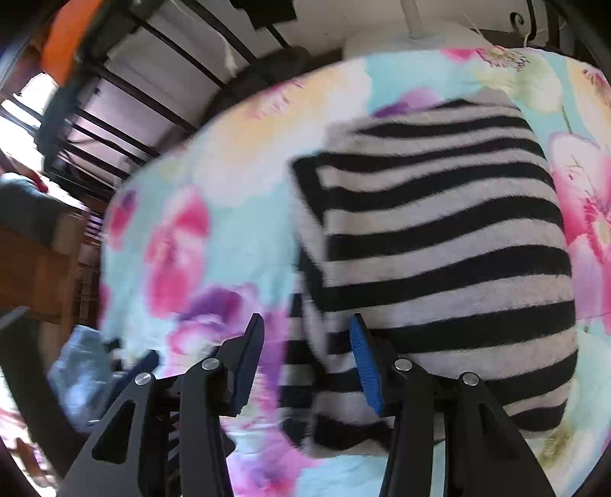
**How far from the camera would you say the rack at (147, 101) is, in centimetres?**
33.4

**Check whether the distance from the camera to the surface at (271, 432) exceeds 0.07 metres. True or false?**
true

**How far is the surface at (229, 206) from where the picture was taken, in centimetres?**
24.5

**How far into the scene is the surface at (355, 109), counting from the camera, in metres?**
0.198

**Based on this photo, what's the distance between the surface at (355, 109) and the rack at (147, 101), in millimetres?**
458

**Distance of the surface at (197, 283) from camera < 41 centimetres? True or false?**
true

